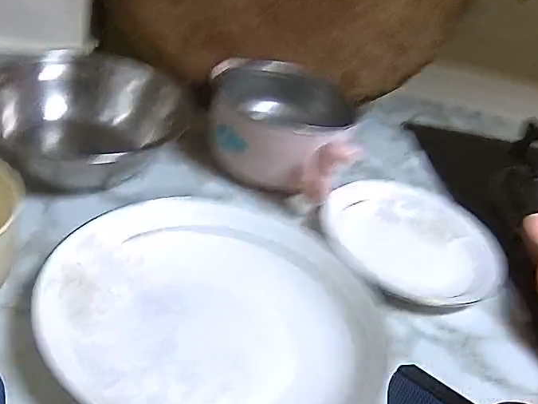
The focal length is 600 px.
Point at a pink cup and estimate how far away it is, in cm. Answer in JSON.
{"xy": [276, 130], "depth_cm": 45.0}
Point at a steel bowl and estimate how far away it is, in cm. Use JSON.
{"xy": [77, 115], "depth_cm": 52.0}
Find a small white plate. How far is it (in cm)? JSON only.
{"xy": [415, 246], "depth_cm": 48.4}
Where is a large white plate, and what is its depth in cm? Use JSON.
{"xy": [205, 326], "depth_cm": 36.8}
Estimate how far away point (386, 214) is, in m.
0.503
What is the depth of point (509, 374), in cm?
37.3
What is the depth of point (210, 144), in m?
0.509
